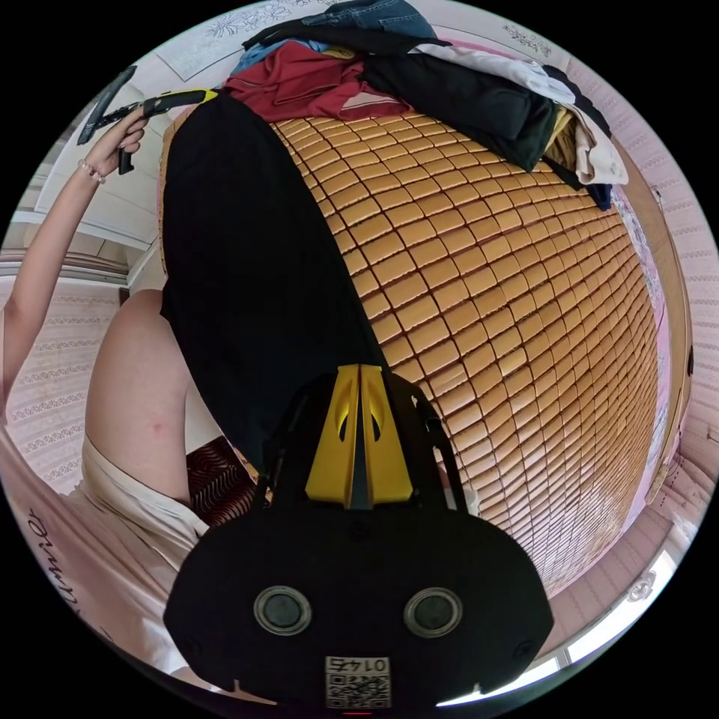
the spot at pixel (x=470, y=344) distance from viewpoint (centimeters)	19.3
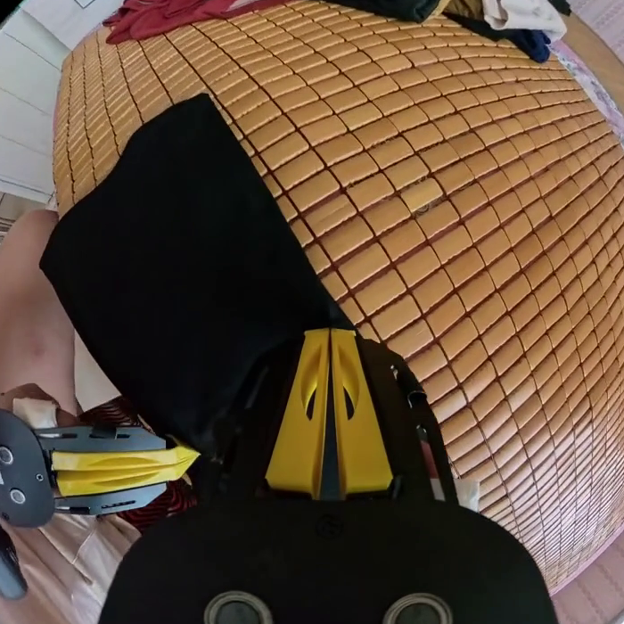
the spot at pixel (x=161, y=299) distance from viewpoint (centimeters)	18.8
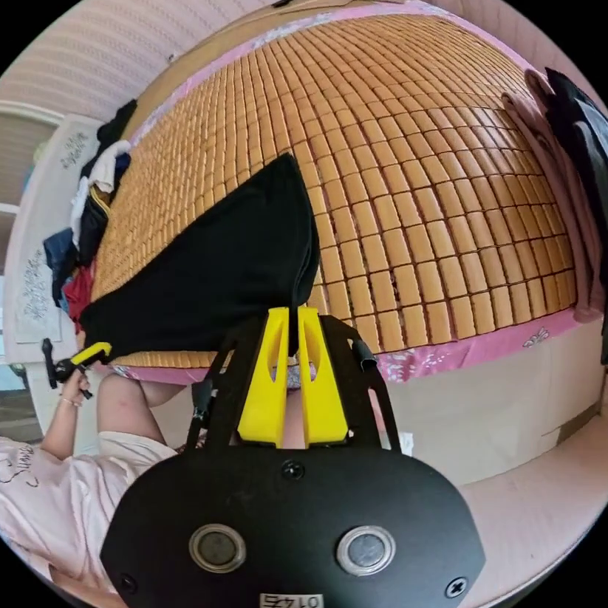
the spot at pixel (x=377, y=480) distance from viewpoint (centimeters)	4.0
